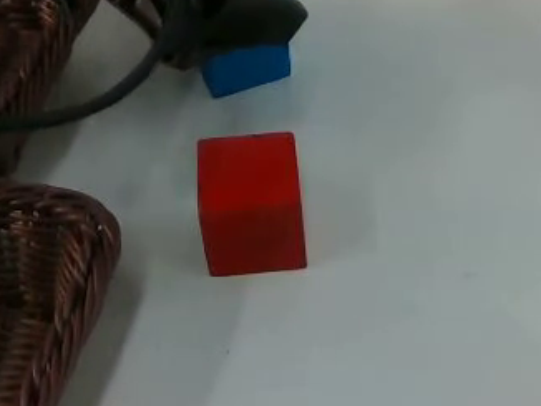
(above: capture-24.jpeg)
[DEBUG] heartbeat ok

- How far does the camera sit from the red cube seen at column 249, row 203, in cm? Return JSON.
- {"value_cm": 46.5}
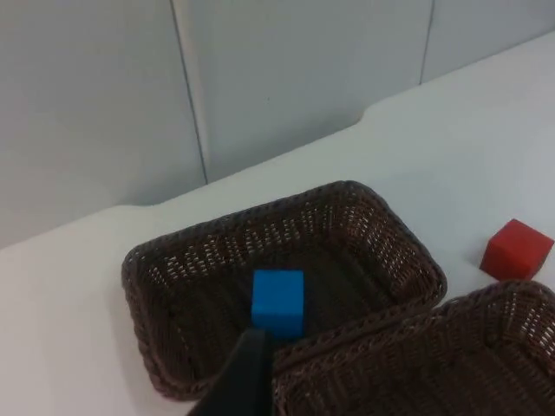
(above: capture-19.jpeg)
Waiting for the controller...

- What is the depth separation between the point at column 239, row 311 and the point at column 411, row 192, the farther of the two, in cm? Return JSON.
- {"value_cm": 14.8}
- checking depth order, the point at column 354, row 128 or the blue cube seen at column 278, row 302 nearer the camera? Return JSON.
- {"value": "blue cube seen at column 278, row 302"}
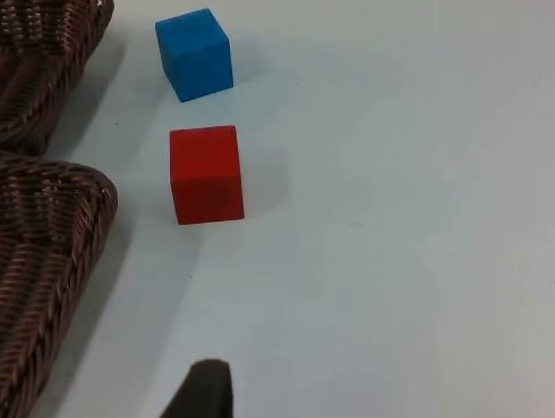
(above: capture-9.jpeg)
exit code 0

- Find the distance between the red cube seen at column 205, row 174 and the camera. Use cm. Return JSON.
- {"value_cm": 46.2}
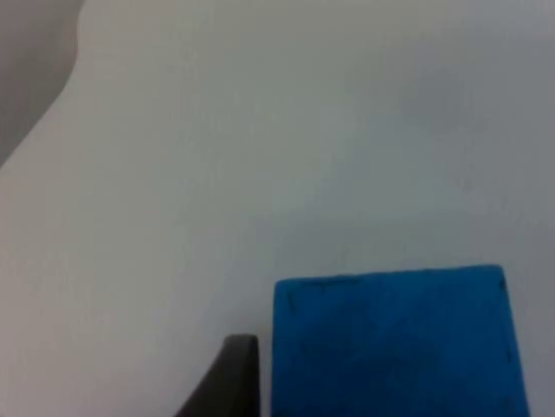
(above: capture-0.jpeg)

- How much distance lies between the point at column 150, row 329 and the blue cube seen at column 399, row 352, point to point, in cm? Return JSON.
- {"value_cm": 9.9}
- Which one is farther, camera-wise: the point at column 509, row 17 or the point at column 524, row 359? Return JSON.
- {"value": "point at column 509, row 17"}
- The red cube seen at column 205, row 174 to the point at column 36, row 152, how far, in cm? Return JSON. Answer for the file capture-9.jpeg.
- {"value_cm": 14.3}
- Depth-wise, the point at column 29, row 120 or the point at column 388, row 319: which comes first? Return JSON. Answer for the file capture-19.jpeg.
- {"value": "point at column 388, row 319"}
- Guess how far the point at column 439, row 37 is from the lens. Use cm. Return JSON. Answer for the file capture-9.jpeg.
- {"value_cm": 63.1}
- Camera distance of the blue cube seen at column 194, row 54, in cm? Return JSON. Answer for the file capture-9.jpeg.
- {"value_cm": 55.1}
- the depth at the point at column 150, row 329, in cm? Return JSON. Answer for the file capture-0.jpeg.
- {"value_cm": 19.7}
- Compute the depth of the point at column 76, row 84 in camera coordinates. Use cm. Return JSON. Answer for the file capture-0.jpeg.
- {"value_cm": 26.6}
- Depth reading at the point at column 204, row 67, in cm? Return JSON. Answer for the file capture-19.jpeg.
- {"value_cm": 65.5}
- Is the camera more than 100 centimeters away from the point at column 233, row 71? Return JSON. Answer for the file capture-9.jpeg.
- {"value": false}
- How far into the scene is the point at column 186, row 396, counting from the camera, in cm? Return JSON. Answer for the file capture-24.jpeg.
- {"value_cm": 45.1}
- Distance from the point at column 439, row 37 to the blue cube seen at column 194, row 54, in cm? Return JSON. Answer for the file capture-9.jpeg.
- {"value_cm": 22.9}
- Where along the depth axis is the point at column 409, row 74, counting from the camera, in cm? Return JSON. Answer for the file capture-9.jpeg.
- {"value_cm": 59.8}
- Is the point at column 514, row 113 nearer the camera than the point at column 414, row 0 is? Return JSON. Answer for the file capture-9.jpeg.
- {"value": true}
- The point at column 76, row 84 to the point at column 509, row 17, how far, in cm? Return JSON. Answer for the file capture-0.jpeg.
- {"value_cm": 17.4}
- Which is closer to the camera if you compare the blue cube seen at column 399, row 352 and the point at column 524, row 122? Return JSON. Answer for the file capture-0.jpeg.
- {"value": "blue cube seen at column 399, row 352"}
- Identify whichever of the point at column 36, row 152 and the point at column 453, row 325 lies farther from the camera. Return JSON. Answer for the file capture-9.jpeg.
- {"value": "point at column 36, row 152"}
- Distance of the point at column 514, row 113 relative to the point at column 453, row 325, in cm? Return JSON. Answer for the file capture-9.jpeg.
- {"value_cm": 21.1}
